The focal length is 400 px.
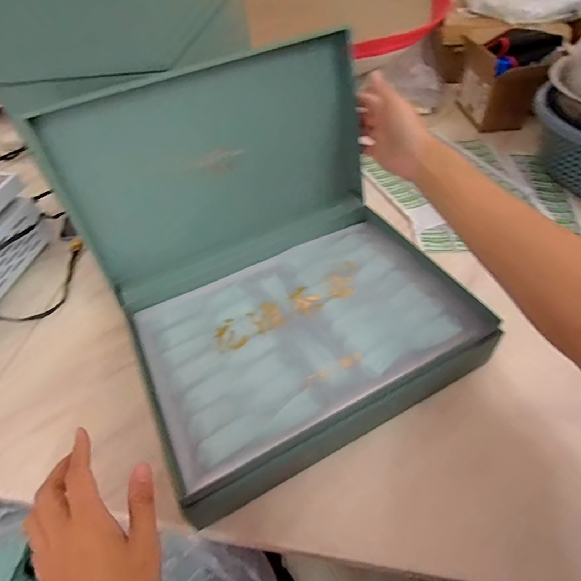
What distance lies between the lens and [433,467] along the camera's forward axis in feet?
1.44

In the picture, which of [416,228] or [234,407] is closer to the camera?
[234,407]

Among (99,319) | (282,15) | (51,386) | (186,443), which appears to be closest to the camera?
(186,443)

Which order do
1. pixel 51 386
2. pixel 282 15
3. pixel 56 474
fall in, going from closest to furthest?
pixel 56 474, pixel 51 386, pixel 282 15

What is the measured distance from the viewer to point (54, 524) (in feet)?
0.90

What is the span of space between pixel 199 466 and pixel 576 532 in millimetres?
345

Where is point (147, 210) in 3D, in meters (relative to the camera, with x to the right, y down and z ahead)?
(-0.170, -0.095, 0.455)

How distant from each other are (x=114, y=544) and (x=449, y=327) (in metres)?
0.36

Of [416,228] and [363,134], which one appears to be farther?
[416,228]

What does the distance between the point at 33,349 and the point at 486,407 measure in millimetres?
570

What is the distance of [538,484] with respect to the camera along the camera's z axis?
42.1cm

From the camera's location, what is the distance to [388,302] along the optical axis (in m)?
0.47

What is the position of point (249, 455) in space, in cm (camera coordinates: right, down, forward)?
(-3.8, 14.7, 36.5)

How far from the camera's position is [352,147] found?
53.0 cm

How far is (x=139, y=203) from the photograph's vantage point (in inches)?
17.58

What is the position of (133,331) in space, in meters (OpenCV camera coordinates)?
(-0.183, 0.047, 0.456)

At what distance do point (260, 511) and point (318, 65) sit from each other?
1.555 ft

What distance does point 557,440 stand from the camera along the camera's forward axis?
0.44 meters

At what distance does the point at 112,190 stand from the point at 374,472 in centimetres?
41.0

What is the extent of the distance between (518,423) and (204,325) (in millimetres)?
359

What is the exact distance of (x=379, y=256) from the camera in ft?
1.69

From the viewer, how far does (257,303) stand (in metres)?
0.47

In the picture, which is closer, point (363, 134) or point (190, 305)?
point (190, 305)
